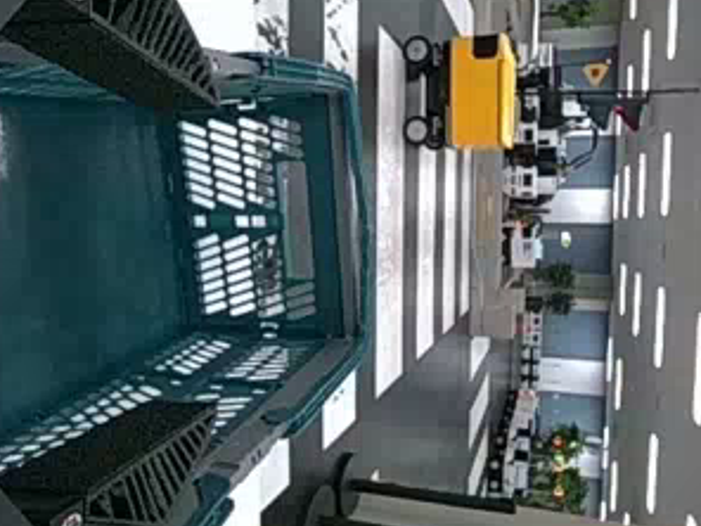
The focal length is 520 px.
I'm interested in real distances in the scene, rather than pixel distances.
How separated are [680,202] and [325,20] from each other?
6164 mm

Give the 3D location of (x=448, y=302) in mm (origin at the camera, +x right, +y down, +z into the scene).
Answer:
(992, 390, 5074)

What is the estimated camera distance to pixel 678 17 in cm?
664.2

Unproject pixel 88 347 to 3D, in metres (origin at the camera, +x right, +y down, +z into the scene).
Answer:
(-0.166, 0.054, 0.349)

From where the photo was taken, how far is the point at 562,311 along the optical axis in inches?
500.15

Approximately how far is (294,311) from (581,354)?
47.695 ft

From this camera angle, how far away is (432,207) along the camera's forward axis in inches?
169.74

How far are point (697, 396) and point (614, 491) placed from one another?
19.193ft

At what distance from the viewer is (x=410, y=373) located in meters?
3.897

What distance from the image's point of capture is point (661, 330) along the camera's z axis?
23.732 feet

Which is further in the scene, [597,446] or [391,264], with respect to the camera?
[597,446]

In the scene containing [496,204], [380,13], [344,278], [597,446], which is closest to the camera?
[344,278]

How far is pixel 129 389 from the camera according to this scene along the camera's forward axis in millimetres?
350

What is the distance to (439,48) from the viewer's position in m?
3.379

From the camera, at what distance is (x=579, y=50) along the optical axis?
12.554m

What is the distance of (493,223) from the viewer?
7.341 m

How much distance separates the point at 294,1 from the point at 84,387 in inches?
81.48

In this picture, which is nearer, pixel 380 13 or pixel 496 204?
pixel 380 13

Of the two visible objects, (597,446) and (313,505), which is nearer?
(313,505)

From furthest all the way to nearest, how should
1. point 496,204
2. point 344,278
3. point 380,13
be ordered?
point 496,204 → point 380,13 → point 344,278

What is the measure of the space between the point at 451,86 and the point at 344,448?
7.793 ft

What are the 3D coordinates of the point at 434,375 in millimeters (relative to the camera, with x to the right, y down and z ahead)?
(773, 1023, 4629)

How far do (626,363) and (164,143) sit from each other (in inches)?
456.77
